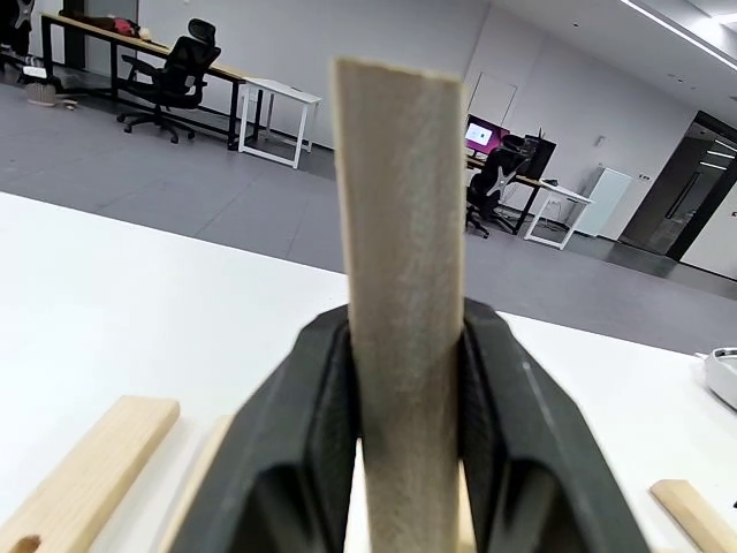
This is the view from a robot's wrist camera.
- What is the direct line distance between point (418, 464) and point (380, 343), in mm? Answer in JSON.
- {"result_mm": 29}
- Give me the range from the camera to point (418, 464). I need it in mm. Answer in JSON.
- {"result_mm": 75}
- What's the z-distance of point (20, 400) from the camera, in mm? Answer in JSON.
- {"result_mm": 242}
